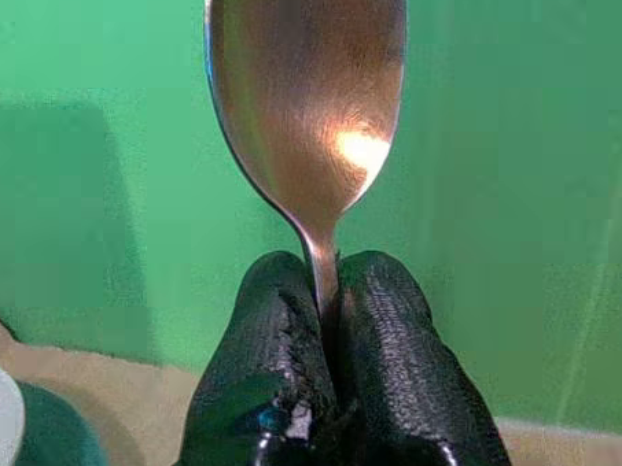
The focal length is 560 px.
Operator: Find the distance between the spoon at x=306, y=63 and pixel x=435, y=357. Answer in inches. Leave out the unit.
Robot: 2.3
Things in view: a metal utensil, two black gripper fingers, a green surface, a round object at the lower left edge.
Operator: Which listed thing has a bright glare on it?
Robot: Utensil
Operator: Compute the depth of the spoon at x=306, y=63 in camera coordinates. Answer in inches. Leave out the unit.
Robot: 4.0
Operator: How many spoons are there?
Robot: Just one
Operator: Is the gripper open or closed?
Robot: The gripper is closed, with its fingers pinched around a handle.
